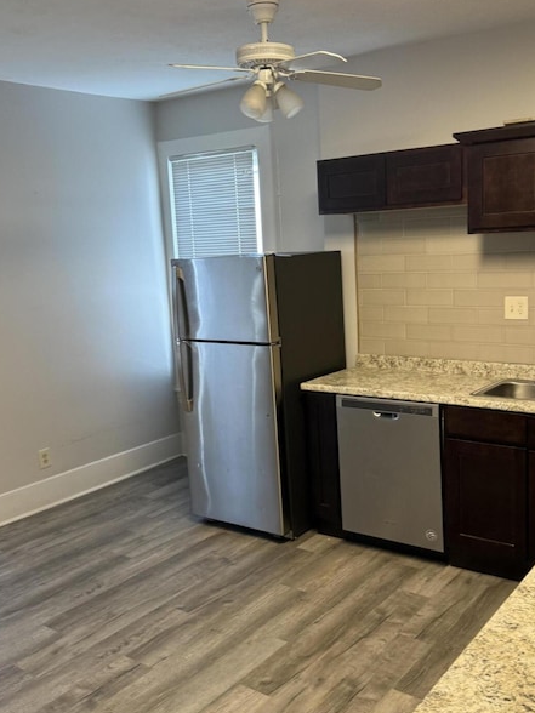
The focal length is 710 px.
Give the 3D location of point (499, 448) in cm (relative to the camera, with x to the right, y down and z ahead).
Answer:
(104, 41, 315)

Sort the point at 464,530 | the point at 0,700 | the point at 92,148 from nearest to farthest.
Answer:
the point at 0,700 < the point at 464,530 < the point at 92,148

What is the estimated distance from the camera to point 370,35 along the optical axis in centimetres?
351

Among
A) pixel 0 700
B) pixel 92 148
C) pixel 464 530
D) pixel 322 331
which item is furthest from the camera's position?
pixel 92 148

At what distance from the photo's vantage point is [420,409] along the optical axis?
336 centimetres

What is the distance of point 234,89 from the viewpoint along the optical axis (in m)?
4.67

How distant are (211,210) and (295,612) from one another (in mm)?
2935

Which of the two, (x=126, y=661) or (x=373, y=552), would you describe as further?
(x=373, y=552)

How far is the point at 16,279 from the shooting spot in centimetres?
438

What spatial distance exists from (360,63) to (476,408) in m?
2.07

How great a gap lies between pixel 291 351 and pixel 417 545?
1.19 metres

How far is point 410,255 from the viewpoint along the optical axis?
3.94 metres

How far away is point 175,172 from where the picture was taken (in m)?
5.22

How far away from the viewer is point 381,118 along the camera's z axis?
3.91 metres

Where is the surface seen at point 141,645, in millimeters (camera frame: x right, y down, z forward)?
(-520, 1198, 2997)

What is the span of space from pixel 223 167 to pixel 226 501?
2280 mm

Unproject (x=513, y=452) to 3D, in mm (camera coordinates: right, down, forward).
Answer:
(1094, 428, 3112)

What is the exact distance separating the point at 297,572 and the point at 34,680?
1272 mm

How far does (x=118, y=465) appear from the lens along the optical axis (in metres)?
5.04

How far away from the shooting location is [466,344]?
12.5ft

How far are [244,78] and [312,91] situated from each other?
1562mm

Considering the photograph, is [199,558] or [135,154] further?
[135,154]

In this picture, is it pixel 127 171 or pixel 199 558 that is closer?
pixel 199 558
